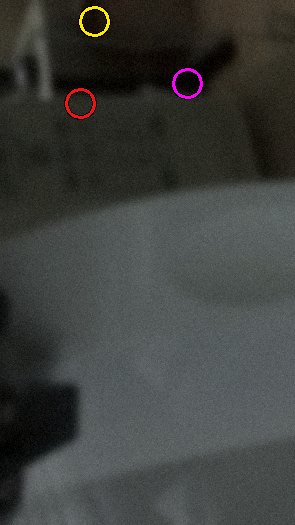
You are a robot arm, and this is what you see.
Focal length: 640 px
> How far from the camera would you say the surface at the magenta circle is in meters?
2.57 m, roughly.
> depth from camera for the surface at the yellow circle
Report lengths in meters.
2.47 m or so.
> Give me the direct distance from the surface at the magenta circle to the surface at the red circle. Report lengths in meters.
Looks like 2.23 m.
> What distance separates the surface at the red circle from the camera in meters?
I'd estimate 0.43 m.
